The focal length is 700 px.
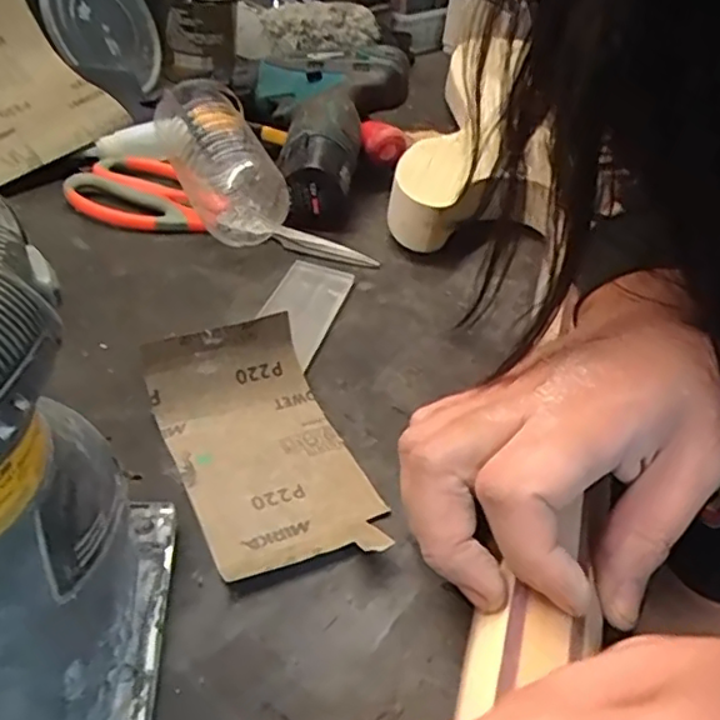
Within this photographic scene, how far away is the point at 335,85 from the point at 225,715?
0.432 m

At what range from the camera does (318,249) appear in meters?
0.448

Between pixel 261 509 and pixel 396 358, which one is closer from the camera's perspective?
pixel 261 509

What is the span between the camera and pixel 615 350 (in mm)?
265

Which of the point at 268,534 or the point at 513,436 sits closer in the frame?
the point at 513,436

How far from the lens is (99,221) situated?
439mm

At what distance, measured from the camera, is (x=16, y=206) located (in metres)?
0.425

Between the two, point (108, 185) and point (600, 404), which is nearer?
point (600, 404)

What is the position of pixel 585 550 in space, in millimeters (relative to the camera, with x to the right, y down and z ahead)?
(85, 71, 262)

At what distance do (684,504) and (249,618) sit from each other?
16.2cm

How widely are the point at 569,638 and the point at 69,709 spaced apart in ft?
0.507

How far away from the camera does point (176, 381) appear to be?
31.2cm

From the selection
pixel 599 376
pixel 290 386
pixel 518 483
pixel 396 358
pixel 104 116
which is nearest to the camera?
pixel 518 483

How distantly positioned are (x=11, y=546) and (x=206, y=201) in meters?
0.300

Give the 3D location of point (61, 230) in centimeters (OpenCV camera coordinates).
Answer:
(-17.8, -7.7, 41.6)

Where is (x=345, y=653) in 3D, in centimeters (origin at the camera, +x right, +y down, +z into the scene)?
(-0.5, 10.1, 24.0)

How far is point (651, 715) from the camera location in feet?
0.473

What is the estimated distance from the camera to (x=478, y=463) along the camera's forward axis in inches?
9.52

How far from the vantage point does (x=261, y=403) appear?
1.062 ft

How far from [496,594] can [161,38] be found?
573 mm

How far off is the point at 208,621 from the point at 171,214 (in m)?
0.275

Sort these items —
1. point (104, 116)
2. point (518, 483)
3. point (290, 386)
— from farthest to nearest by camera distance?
point (104, 116) → point (290, 386) → point (518, 483)

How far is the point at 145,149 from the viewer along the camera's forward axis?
48.6 cm
